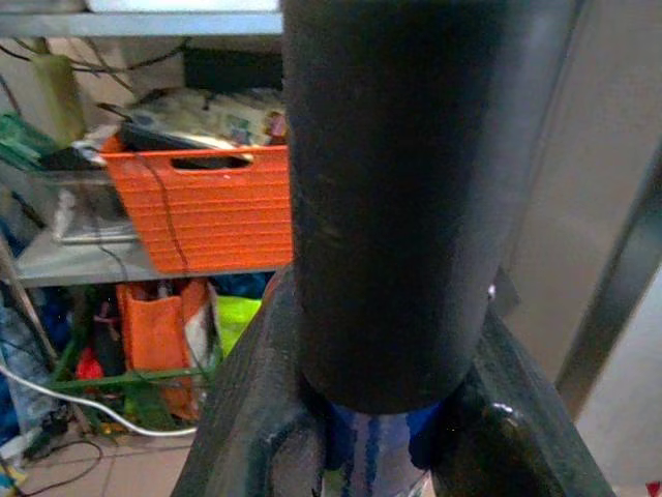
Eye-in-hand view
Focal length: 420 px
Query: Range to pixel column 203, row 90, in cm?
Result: In this image, the depth of pixel column 203, row 90 is roughly 73.3 cm.
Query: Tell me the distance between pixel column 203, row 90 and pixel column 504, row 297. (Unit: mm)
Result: Pixel column 203, row 90 and pixel column 504, row 297 sit about 669 mm from each other.
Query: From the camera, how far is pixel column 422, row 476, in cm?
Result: The camera is separated from pixel column 422, row 476 by 7.1 cm.
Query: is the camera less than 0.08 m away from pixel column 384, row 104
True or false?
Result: True
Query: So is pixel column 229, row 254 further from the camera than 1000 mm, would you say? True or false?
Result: False
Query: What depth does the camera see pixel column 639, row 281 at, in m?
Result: Looking through the camera, pixel column 639, row 281 is about 0.505 m away.
